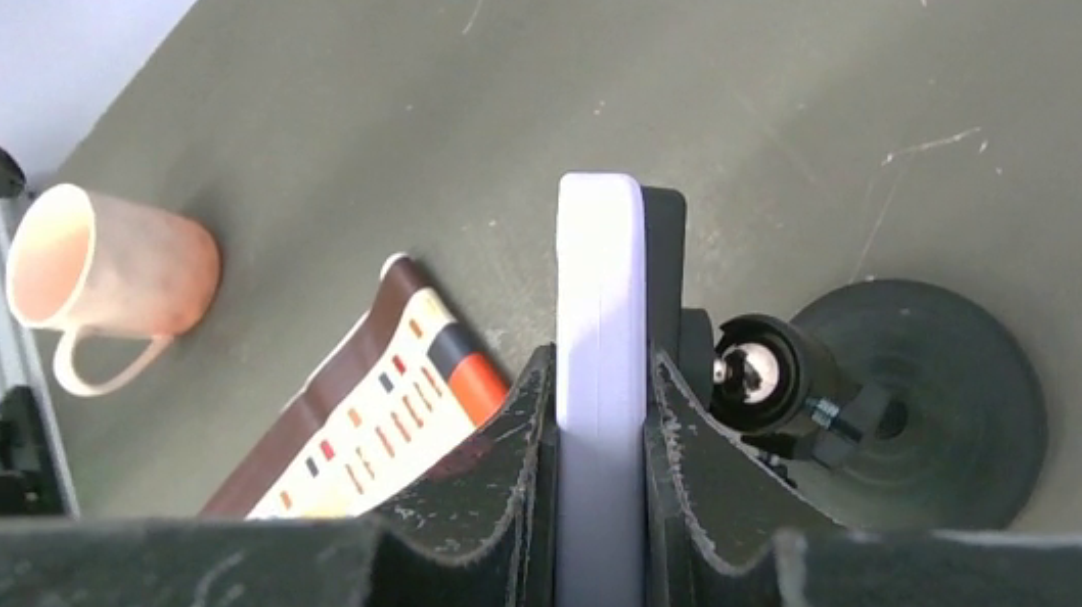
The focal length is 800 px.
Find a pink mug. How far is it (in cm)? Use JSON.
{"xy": [103, 264], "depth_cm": 46.4}
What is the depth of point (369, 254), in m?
0.479
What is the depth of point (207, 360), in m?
0.526
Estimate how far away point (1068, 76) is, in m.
0.325
